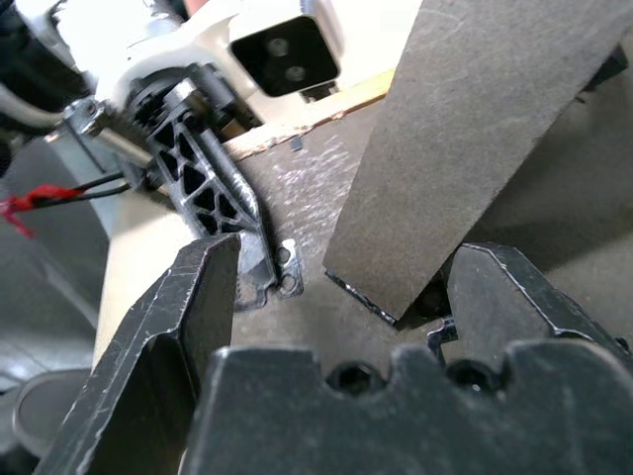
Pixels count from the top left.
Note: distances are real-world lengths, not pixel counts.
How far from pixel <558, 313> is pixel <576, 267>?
Approx. 4.7 cm
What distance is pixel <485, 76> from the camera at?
Approx. 7.5 cm
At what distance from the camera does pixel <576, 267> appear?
Approx. 10.2 cm
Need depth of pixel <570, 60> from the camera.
Approx. 6.7 cm
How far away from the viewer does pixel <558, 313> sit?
Approx. 6.5 cm
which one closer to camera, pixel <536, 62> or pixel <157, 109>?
Pixel <536, 62>
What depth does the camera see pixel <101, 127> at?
Approx. 12.2 cm
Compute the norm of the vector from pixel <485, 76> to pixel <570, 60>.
Approx. 1.4 cm
